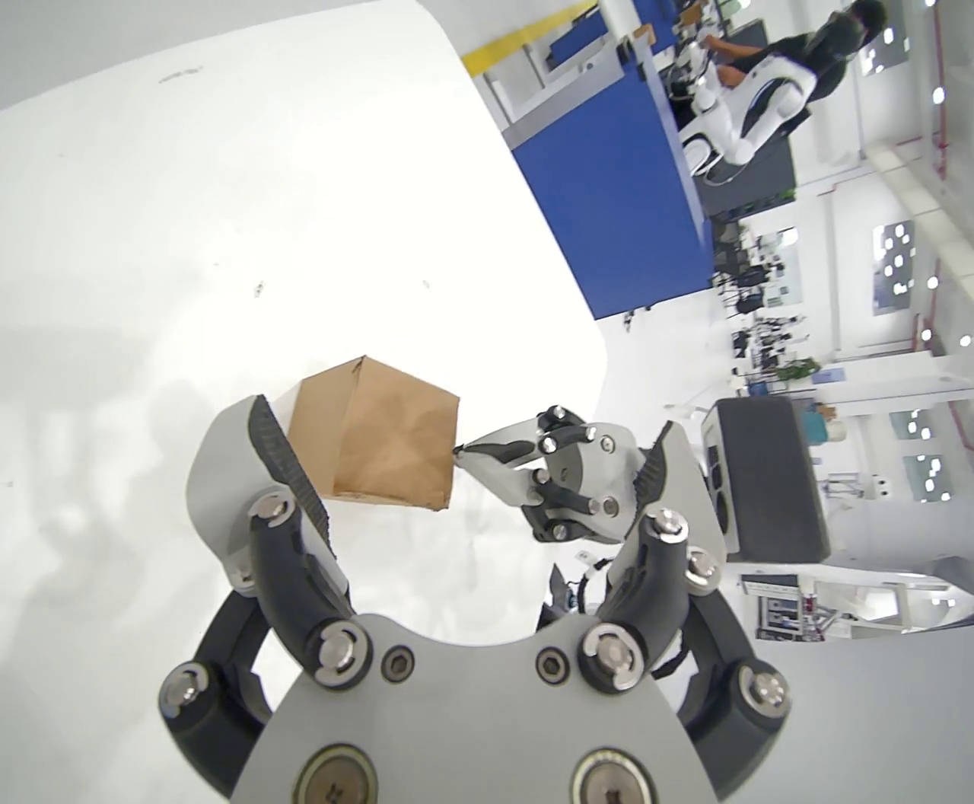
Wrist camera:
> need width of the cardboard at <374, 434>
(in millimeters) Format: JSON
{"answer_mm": 110}
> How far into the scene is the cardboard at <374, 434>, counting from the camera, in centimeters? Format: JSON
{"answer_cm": 21.1}
